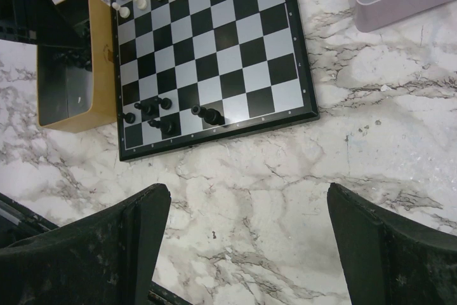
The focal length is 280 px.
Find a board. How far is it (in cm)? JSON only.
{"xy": [211, 53], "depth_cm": 34.9}
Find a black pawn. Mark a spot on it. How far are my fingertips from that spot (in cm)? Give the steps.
Where the fingertips would meet: at (246, 189), depth ~ 14.9 cm
Black pawn: at (209, 114), depth ~ 33.3 cm
Forward = object depth - fingertip depth = 33.3 - 14.9 = 18.4 cm
Right of the fingertips ~ -5.2 cm
Down from the fingertips ~ -6.7 cm
Distance = sqrt(forward**2 + right**2 + down**2) = sqrt(18.4**2 + (-5.2)**2 + (-6.7)**2) = 20.3 cm
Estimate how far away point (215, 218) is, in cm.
34.4
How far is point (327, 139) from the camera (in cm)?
30.5
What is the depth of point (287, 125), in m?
0.317
